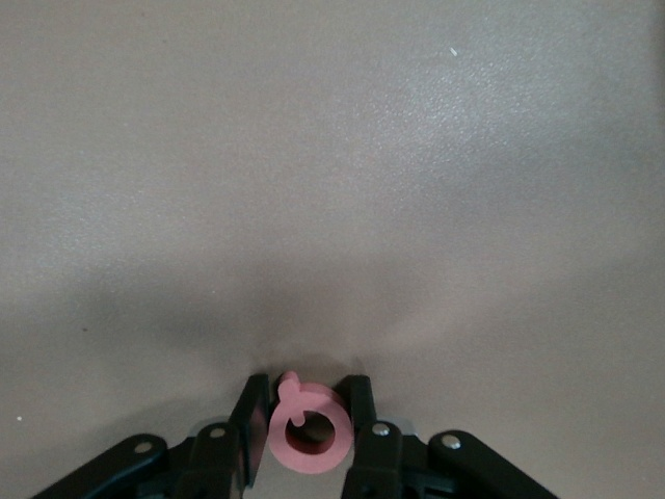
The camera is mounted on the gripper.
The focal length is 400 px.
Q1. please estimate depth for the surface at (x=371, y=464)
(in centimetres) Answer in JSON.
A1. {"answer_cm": 9.6}

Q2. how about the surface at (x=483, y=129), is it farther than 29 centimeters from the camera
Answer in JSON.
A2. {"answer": false}

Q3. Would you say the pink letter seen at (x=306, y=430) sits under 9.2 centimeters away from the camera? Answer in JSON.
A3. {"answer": false}

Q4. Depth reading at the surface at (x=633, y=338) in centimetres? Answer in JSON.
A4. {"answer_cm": 15.5}

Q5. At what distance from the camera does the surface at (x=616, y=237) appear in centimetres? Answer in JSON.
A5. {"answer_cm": 15.2}

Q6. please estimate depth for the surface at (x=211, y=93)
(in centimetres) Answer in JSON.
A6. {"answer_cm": 14.6}

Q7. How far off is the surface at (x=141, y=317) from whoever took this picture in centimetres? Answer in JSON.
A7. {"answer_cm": 15.4}

